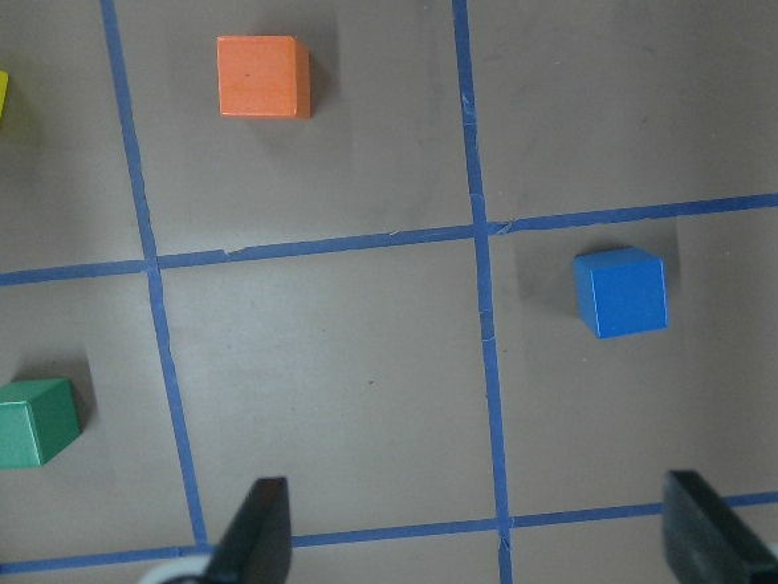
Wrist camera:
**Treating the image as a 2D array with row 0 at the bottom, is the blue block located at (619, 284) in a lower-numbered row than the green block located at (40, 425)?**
No.

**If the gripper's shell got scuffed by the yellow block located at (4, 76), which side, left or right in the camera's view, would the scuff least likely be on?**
Right.

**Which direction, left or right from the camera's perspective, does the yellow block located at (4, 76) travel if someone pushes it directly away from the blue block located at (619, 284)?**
Left.

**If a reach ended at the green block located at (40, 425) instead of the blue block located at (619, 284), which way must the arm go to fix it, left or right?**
Right.

